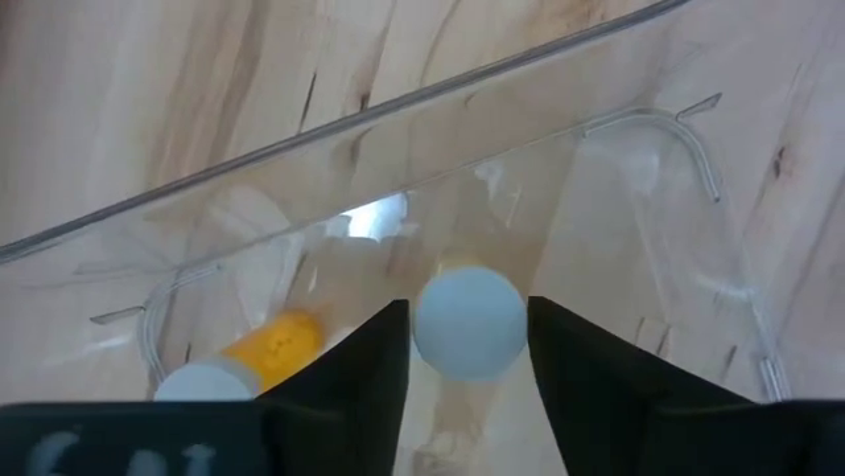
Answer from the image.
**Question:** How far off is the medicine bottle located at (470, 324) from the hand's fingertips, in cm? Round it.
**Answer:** about 1 centimeter

